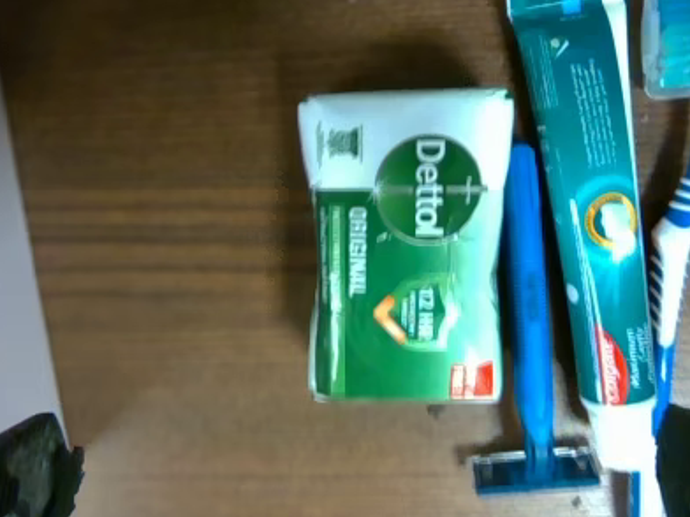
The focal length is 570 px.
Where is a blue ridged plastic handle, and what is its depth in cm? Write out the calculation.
Location: (523, 183)
Opposite edges: (520, 144), (538, 478)
Apparent span = √((538 - 520)² + (478 - 144)²) = 334 px
Real span ≈ 10.5 cm
Depth = focal length × real span / apparent span = 570 × 10.5 / 334 = 17.9 cm
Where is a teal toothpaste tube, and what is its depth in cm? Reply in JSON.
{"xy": [565, 11], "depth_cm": 15.9}
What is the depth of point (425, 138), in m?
0.146
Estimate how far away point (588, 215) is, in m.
0.160
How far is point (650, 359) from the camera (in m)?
0.165
